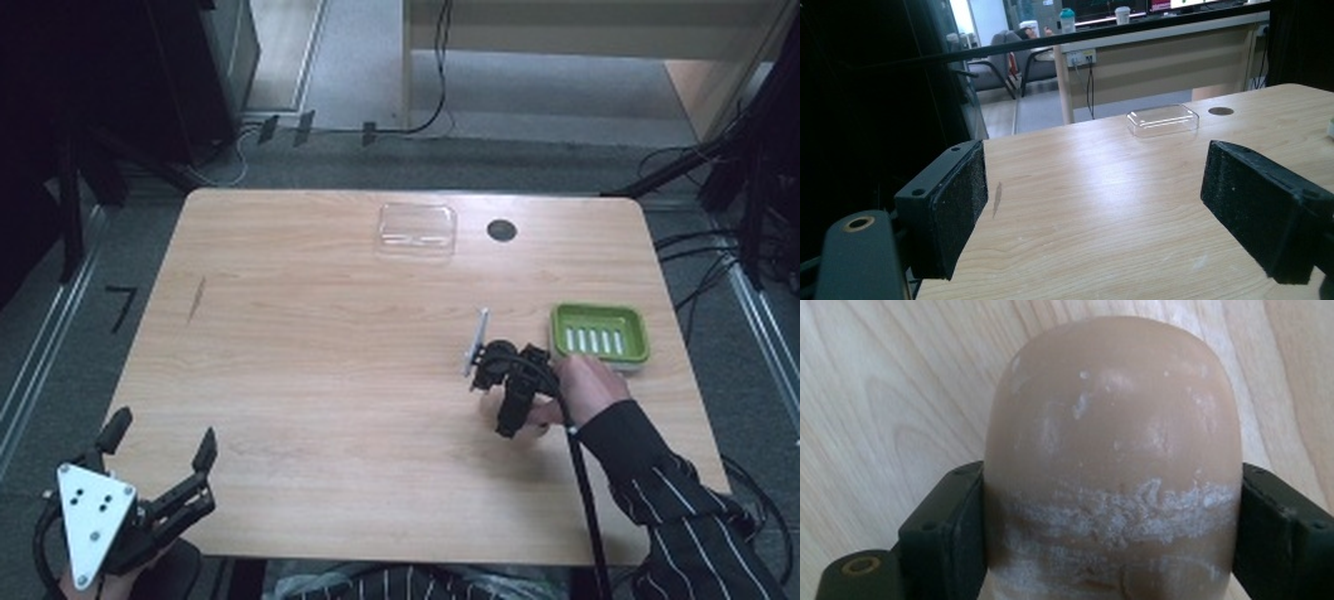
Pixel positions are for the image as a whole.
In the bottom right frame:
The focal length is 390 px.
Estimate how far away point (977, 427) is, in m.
0.12
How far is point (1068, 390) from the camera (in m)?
0.07
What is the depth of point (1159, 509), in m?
0.07
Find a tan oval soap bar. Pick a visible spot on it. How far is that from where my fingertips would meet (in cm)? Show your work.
Where the fingertips would meet: pixel (1114, 499), depth ≈ 11.2 cm
Tan oval soap bar: pixel (1113, 486), depth ≈ 7.1 cm
Forward = object depth − fingertip depth = 7.1 − 11.2 = -4.1 cm
Right of the fingertips ≈ -0.3 cm
Down from the fingertips ≈ -0.5 cm
Total distance = √(forward² + right² + down²) = √((-4.1)² + (-0.3)² + (-0.5)²) = 4.1 cm
